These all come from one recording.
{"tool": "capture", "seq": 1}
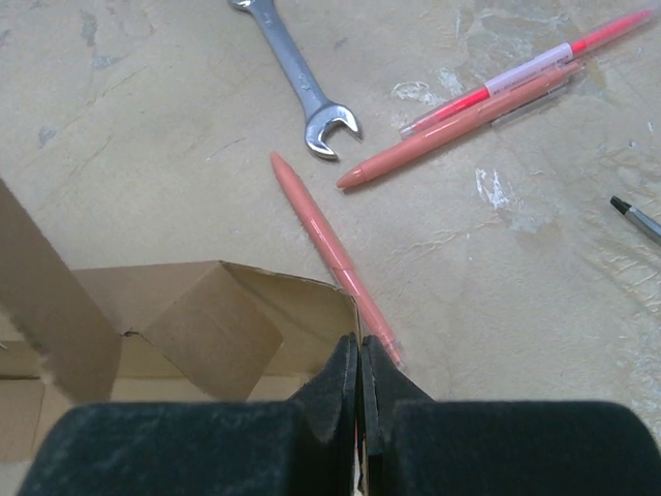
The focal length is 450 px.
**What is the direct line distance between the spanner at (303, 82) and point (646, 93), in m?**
0.193 m

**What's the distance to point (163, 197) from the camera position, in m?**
0.302 m

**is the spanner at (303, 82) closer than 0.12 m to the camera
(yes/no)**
No

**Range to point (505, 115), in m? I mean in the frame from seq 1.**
0.238 m

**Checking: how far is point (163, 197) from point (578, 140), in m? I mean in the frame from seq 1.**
0.251 m

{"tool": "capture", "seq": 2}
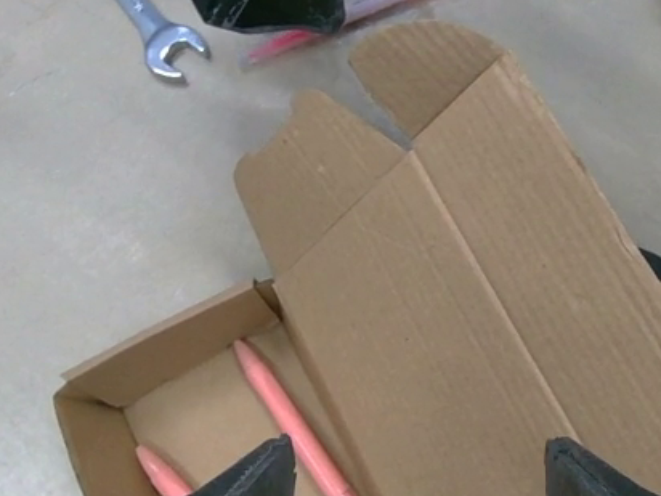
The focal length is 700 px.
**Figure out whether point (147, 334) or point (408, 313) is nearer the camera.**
Point (408, 313)

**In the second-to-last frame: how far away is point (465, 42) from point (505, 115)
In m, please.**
0.057 m

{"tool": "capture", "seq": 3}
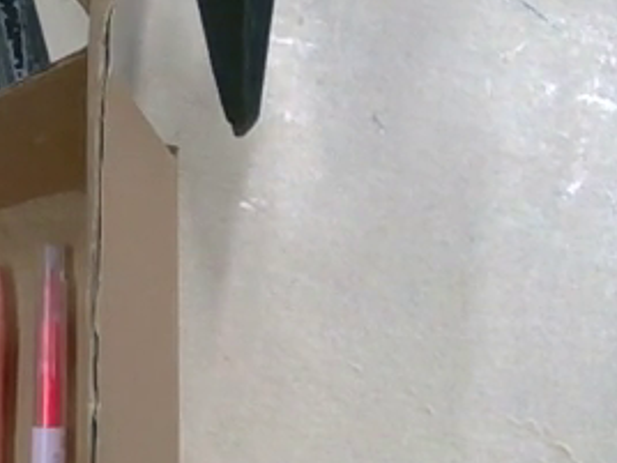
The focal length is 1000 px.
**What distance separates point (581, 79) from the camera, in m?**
0.336 m

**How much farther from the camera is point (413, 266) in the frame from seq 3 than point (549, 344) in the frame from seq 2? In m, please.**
0.099 m

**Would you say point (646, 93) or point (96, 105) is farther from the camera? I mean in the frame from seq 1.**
Point (96, 105)

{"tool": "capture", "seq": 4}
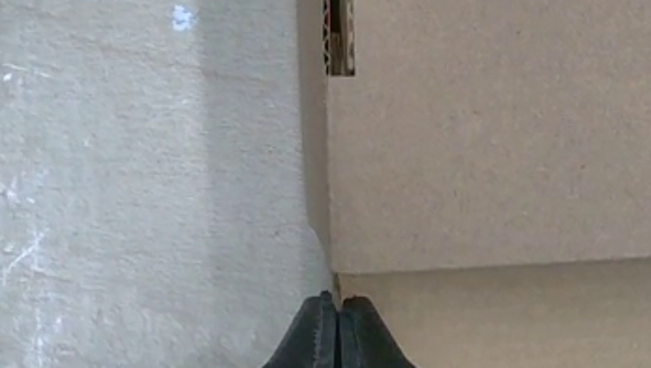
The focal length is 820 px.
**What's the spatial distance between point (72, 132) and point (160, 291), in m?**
0.039 m

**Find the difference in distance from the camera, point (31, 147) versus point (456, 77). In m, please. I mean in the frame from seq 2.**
0.169 m

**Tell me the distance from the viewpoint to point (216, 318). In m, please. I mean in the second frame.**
0.316 m

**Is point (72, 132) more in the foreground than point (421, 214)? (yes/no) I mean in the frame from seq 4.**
No

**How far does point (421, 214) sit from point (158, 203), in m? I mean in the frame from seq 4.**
0.072 m

